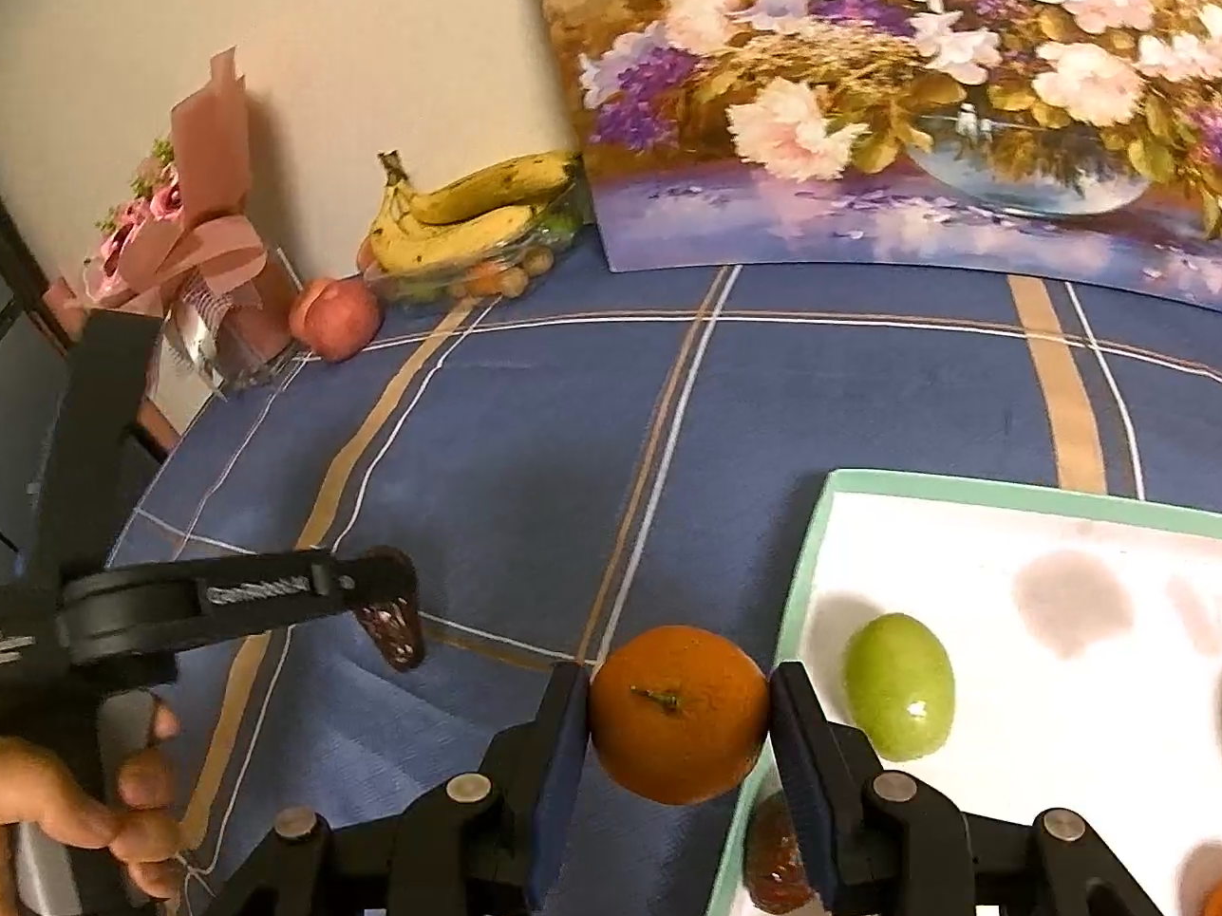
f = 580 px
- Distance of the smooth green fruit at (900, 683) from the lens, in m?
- I'd estimate 0.170 m.
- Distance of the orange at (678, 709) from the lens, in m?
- I'd estimate 0.109 m.
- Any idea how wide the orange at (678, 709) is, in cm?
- About 3.6 cm, judging by the image.
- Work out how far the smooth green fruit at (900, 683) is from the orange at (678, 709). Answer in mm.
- I get 95 mm.
